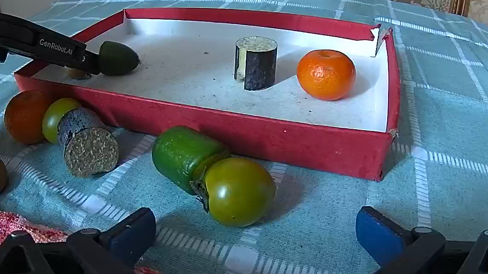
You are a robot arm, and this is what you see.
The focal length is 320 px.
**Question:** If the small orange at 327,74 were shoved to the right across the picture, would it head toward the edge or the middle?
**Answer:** The edge

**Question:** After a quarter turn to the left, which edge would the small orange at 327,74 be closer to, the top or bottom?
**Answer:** Top

